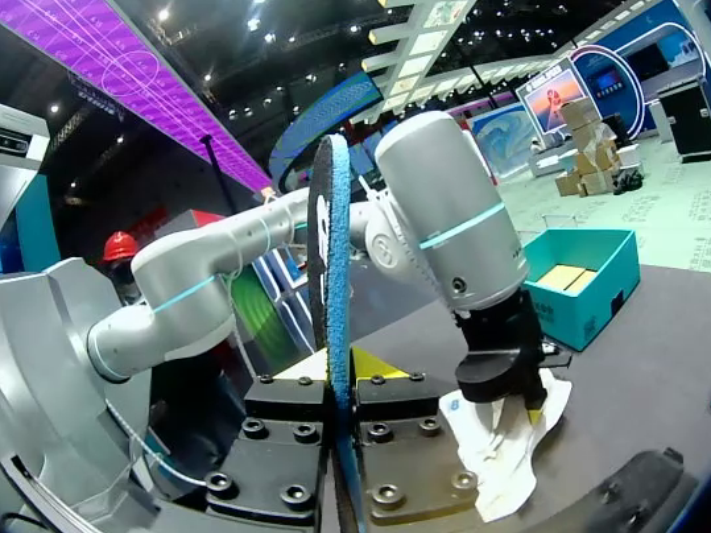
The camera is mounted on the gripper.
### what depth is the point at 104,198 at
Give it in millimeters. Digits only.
4951

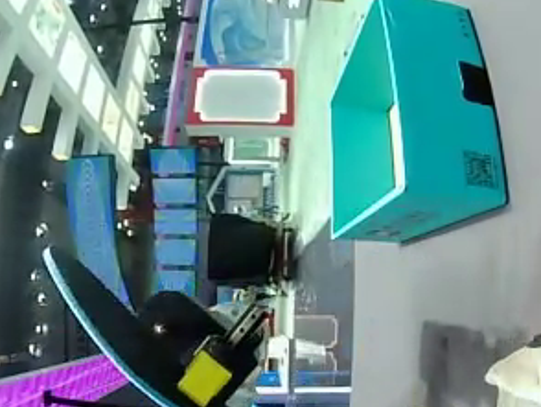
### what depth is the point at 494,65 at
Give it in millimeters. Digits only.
426

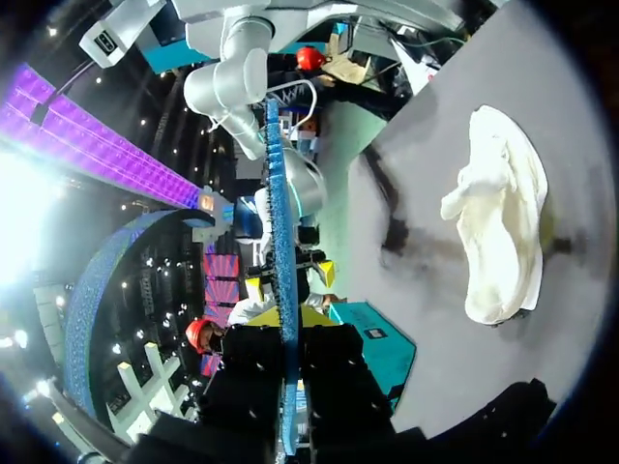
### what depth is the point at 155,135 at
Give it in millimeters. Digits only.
3738

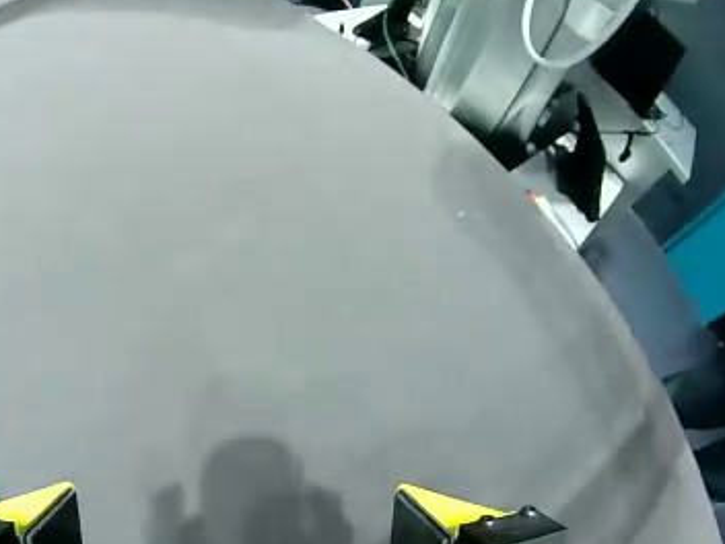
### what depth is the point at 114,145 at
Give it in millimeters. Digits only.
360

